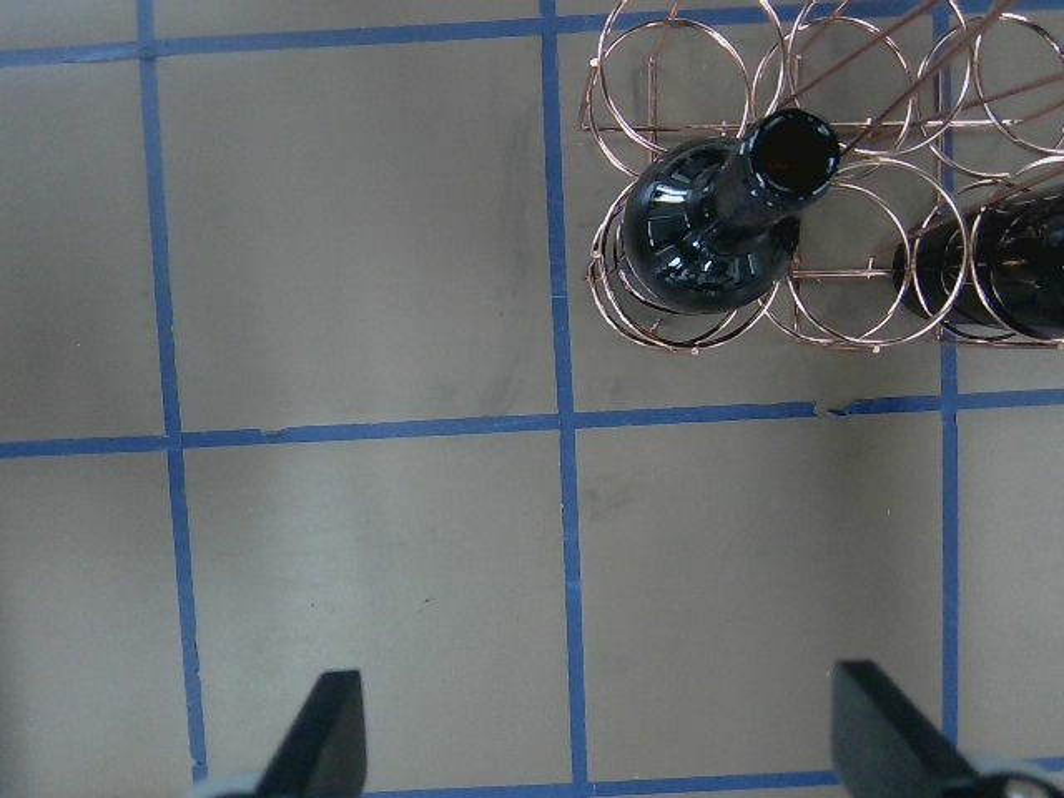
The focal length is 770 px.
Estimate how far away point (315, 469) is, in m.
0.479
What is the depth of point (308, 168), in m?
0.466
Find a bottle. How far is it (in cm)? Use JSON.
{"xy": [710, 223], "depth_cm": 27.6}
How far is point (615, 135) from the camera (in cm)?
46.5
